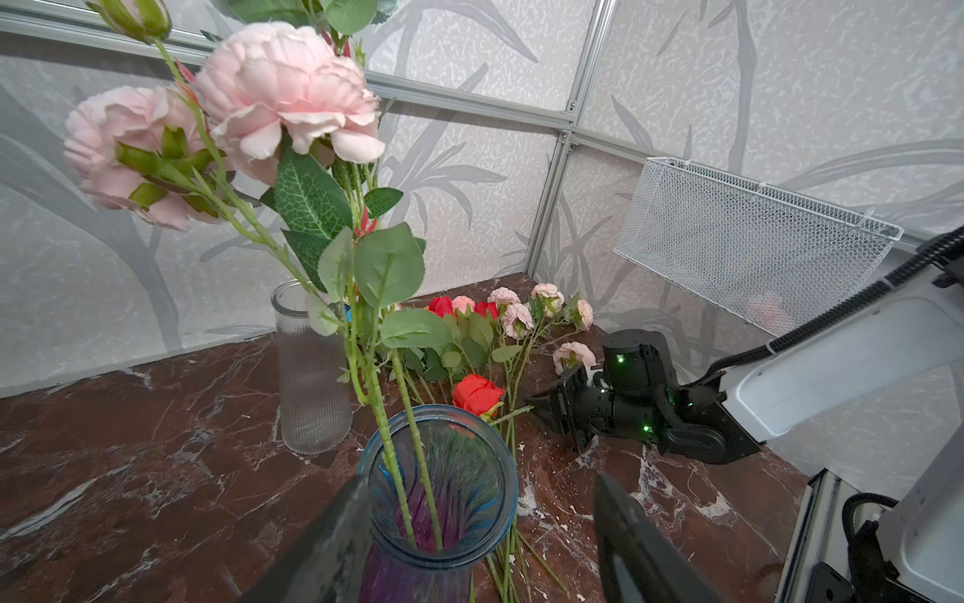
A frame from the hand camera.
Q: Looking from the camera, should the label 'the red rose seen at 477,394 is on the right of the pink bloom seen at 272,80' be rejected?
A: no
Q: After a horizontal flip of the image, would the red rose seen at 477,394 sit on the left side of the pink bloom?
A: yes
Q: If an editor dragged the two together until they overlapped, respecting occlusion by depth, which of the red rose seen at 477,394 or the pink bloom would stay fully visible?
A: the pink bloom
Q: If the photo were flipped upside down, which of the pink bloom or the red rose seen at 477,394 would end up nearer the top edge?
A: the red rose
